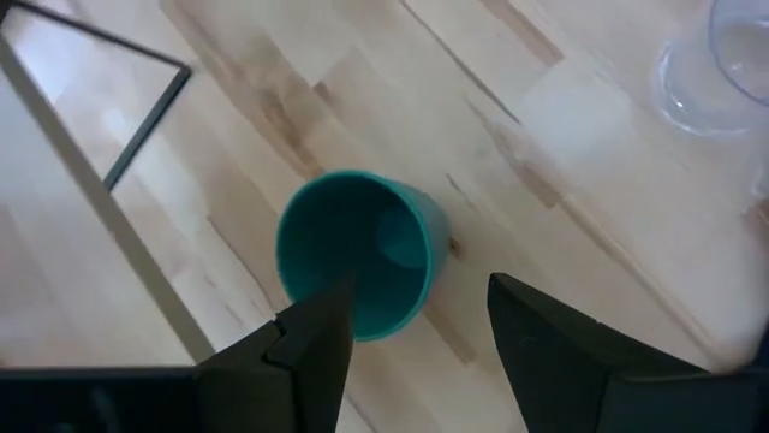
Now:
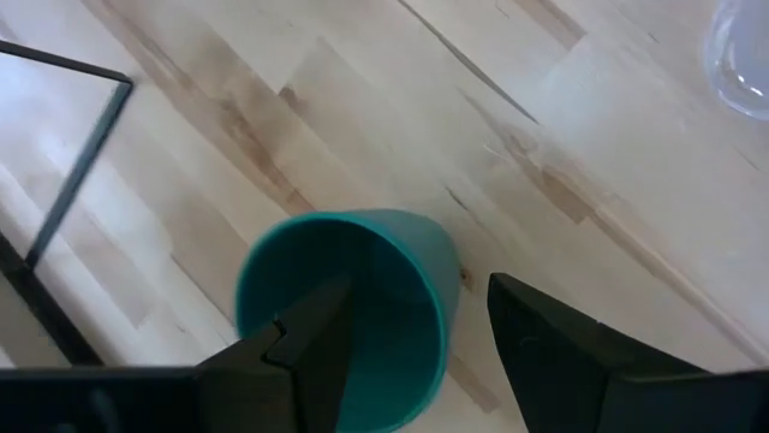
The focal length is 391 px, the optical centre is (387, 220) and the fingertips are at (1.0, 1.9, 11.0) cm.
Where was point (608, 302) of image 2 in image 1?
[570, 275]
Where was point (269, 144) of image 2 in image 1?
[302, 129]
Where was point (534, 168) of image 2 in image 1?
[516, 161]
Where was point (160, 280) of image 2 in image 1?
[196, 239]
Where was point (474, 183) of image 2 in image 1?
[467, 171]
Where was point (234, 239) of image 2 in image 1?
[265, 208]
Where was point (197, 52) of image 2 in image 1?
[248, 48]
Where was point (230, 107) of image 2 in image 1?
[270, 96]
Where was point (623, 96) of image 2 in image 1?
[590, 109]
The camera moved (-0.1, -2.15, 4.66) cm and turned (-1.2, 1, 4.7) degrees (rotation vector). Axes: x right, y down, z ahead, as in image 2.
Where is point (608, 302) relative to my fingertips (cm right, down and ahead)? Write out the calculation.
Same point in image 1: (570, 275)
Lens distortion: small
Without the rotation = (570, 275) rotated by (1.2, -1, -4.7) degrees = (565, 252)
Disparity in y = 252 - 302 = -50 px
Pixels from centre = 252 - 220 = 32 px
Depth = (focal length * move down - pixels from centre * move ahead) / disparity = (391 * (-2.15) - 32 * 4.66) / (-50) = (-840.65 - 149.12) / (-50) = -989.77 / (-50) = 19.8 cm
Right of the camera = (x - centre x) * depth / focal length = (608 - 387) * 19.8 / 391 = 11.2 cm
Down from the camera = (y - centre y) * depth / focal length = (302 - 220) * 19.8 / 391 = 4.2 cm
From the fingertips = (right, down, depth) - fingertips = (11.2, 4.2, 19.8) - (1.0, 1.9, 11.0) = (10.2, 2.3, 8.8) cm
Between the fingers? no
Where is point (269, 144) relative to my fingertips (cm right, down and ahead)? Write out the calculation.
Same point in image 1: (302, 129)
Lens distortion: small
Without the rotation = (302, 129) rotated by (1.2, -1, -4.7) degrees = (287, 128)
Disparity in x = 287 - 269 = 18 px
Pixels from centre = 287 - 387 = -100 px
Depth = (focal length * move right - pixels from centre * move ahead) / disparity = (391 * (-0.1) - (-100) * 4.66) / 18 = (-39.1 - (-466)) / 18 = 426.9 / 18 = 23.7 cm
Right of the camera = (x - centre x) * depth / focal length = (269 - 387) * 23.7 / 391 = -7.2 cm
Down from the camera = (y - centre y) * depth / focal length = (144 - 220) * 23.7 / 391 = -4.6 cm
From the fingertips = (right, down, depth) - fingertips = (-7.2, -4.6, 23.7) - (1.0, 1.9, 11.0) = (-8.2, -6.5, 12.7) cm
Between the fingers? no
